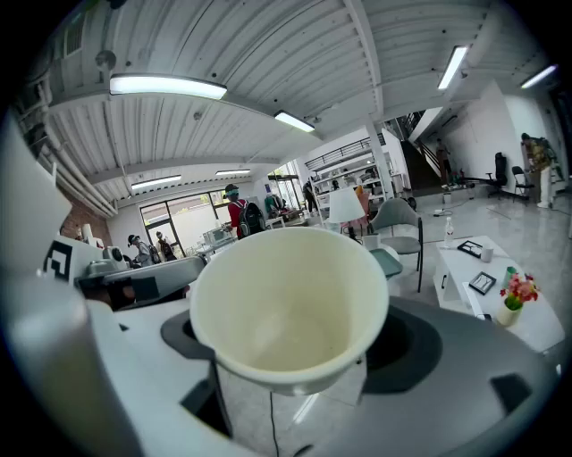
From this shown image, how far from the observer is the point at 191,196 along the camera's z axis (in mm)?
4188

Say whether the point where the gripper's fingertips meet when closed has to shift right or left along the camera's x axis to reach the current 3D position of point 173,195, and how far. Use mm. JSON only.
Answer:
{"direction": "left", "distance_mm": 3893}

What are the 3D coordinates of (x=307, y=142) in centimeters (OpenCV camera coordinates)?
(54.1, -271.2, 390.5)

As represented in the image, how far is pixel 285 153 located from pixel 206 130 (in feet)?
9.636

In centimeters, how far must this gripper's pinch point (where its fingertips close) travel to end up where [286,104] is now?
308.1

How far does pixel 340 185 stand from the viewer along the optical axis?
370.2cm

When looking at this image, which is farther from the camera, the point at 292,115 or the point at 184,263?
the point at 292,115

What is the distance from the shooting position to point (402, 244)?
0.984 m

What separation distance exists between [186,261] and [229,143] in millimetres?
3565

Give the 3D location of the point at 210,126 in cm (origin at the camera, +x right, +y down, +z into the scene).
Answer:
(-146.1, -185.1, 193.2)

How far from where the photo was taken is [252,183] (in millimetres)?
5449

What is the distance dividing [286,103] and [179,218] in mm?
4619

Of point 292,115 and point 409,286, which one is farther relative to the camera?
point 292,115

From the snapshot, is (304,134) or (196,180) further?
(196,180)

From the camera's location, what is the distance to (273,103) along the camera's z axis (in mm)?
1949

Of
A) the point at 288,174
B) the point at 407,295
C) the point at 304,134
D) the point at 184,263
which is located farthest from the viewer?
the point at 288,174

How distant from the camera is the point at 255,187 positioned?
530.5cm

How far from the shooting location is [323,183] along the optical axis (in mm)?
4124

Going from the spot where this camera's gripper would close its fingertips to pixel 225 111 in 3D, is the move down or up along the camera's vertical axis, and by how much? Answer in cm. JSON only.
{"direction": "up", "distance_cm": 198.9}

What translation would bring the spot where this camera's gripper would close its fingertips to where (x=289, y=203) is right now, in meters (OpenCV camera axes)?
(-0.031, -0.993, 5.365)

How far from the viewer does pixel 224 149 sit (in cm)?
293.2

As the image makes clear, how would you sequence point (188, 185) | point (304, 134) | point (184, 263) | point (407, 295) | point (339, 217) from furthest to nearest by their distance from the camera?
point (188, 185), point (304, 134), point (407, 295), point (339, 217), point (184, 263)

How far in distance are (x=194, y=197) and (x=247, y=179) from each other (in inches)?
86.10

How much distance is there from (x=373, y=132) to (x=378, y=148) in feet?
1.599

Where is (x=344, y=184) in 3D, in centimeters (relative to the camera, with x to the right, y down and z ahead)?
(153.0, -120.0, 356.5)

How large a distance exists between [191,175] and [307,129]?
3.586 meters

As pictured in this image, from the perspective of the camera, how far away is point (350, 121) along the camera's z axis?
3.123 metres
